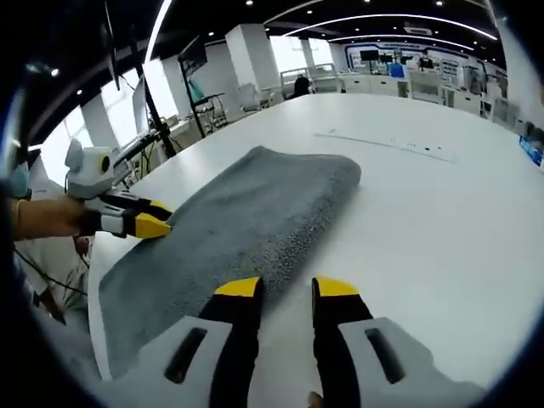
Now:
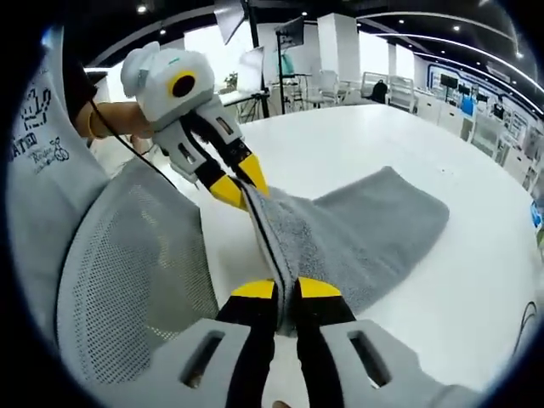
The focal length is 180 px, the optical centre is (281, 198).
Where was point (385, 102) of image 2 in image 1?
[309, 93]
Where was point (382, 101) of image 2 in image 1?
[305, 94]
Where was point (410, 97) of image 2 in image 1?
[335, 81]
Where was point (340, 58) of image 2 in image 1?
[255, 68]
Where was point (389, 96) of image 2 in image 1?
[313, 88]
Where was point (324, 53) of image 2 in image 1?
[238, 69]
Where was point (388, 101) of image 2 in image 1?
[312, 92]
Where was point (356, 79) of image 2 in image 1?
[275, 83]
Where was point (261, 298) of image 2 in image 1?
on the gripper
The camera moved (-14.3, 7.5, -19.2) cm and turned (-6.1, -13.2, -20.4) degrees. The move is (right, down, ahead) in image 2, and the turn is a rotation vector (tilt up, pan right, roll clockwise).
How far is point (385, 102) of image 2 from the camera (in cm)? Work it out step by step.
In image 1: (309, 93)
Lens distortion: too large to triangulate
Depth by eye ≈ 207.8 cm
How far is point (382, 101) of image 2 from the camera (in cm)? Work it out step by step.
In image 1: (305, 94)
Lens distortion: too large to triangulate
Depth by eye ≈ 213.1 cm
